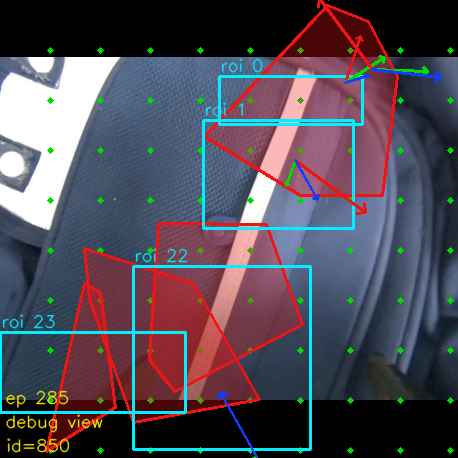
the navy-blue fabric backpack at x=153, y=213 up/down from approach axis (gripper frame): 4.9 centimetres up
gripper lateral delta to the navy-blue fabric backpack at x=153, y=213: 5.0 centimetres to the left
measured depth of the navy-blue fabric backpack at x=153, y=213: 10.9 centimetres
